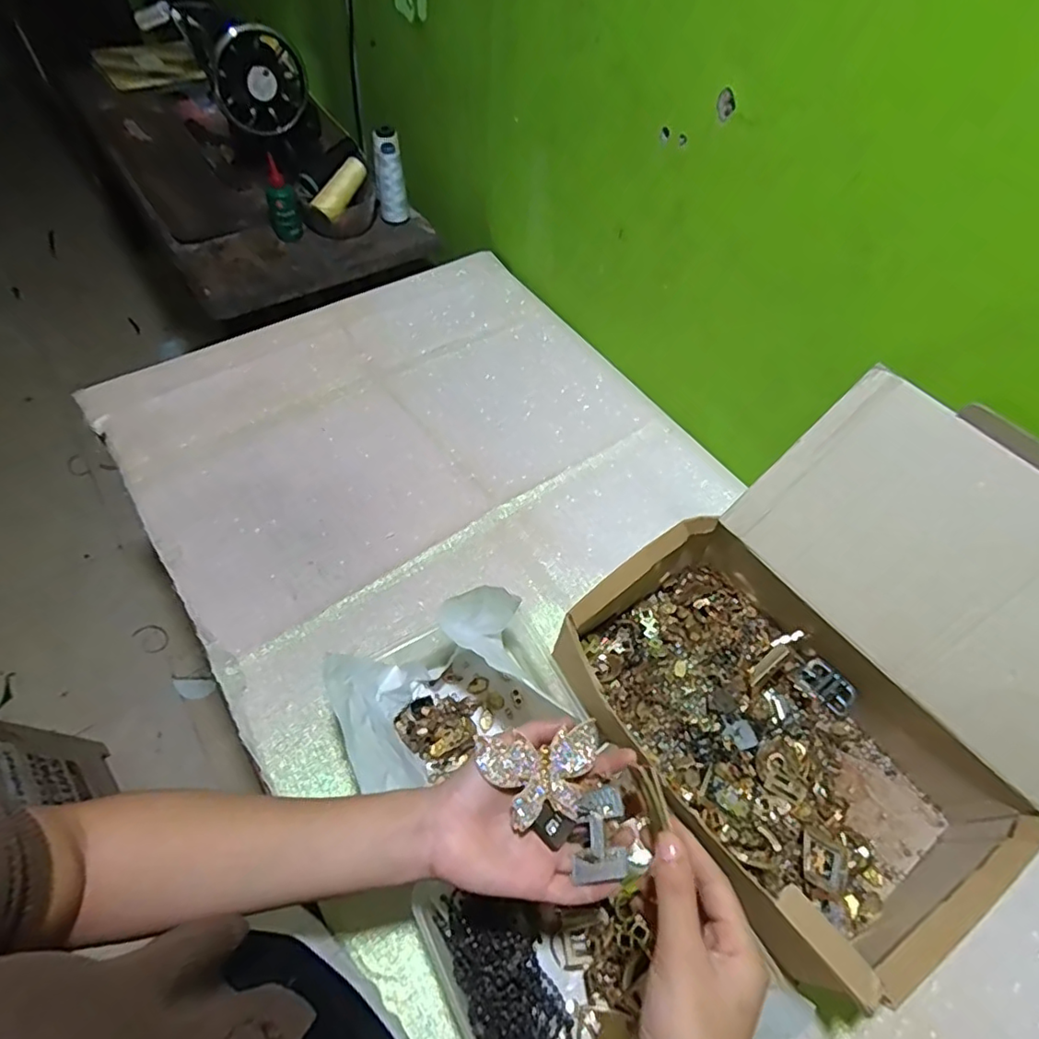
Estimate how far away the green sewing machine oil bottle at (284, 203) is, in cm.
88.6
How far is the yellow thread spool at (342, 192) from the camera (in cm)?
91.5
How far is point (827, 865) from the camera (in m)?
0.47
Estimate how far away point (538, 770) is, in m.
0.37
